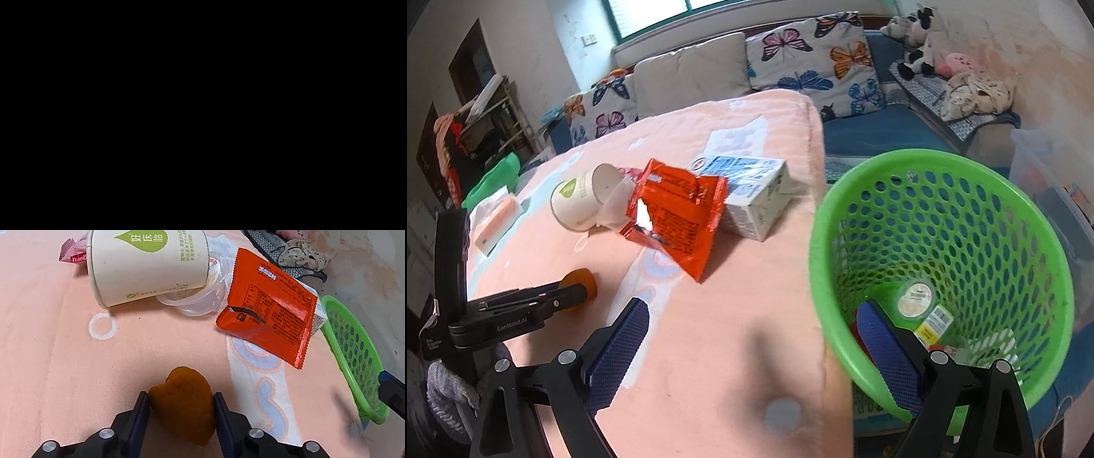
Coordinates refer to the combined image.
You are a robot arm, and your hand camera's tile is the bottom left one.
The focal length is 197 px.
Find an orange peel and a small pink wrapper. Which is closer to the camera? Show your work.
Orange peel: at (185, 405), depth ~ 10.9 cm
Small pink wrapper: at (73, 253), depth ~ 15.4 cm
Depths: 10.9 < 15.4
Answer: orange peel
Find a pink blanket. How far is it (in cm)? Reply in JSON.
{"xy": [20, 339], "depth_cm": 12.7}
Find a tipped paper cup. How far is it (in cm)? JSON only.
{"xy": [144, 265], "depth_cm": 11.6}
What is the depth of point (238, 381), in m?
0.155
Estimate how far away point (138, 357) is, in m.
0.146
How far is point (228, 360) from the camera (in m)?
0.165
